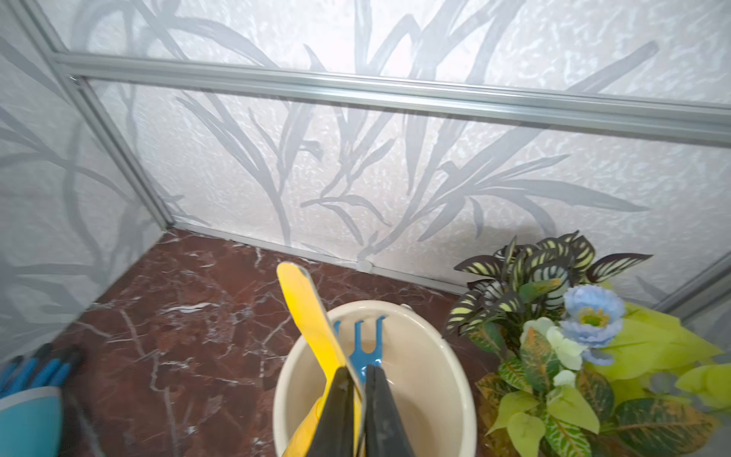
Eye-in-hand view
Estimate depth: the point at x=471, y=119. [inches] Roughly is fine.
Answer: Maybe 15 inches.
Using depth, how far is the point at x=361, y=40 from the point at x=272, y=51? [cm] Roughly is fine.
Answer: Roughly 14 centimeters in a straight line.
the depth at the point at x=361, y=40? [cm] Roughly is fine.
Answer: I'd say 36 centimeters.
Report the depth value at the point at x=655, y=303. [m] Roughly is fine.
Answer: I'd estimate 0.51 meters.
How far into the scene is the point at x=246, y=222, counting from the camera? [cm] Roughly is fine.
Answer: Depth: 69 centimeters.
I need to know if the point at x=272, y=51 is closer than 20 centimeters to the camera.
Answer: Nope.
